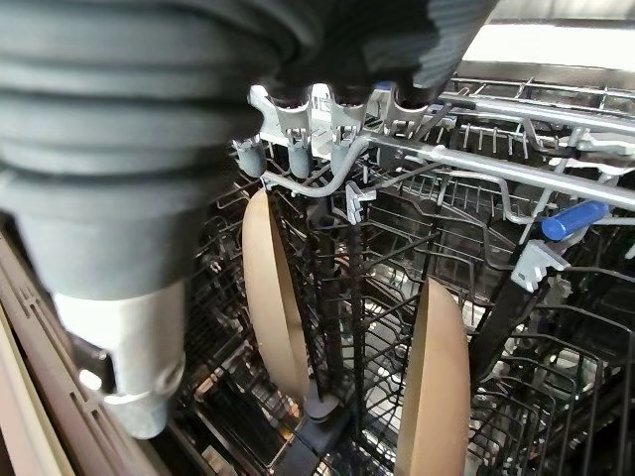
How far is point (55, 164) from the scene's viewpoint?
0.047m

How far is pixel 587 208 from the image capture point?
95 millimetres

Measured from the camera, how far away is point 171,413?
0.290 feet

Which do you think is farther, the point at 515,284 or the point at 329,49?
the point at 515,284

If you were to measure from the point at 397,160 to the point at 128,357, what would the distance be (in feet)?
0.458

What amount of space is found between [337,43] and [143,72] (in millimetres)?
40

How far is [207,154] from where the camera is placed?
0.052 metres

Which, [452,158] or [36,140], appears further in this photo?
[452,158]

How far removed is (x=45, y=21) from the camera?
40 mm

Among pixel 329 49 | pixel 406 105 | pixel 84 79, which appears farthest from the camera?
pixel 406 105

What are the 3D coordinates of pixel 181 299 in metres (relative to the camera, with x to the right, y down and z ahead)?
(-0.027, 0.011, 0.070)

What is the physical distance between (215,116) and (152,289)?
0.035 metres

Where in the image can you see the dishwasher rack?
[515,179]

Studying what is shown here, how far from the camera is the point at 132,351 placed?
0.219 ft

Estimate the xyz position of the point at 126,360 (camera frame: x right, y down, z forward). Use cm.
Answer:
(-3.8, 2.3, 6.7)

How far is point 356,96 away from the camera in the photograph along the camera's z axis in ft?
0.387

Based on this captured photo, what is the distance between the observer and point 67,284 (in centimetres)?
5.4

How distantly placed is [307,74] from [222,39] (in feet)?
0.107
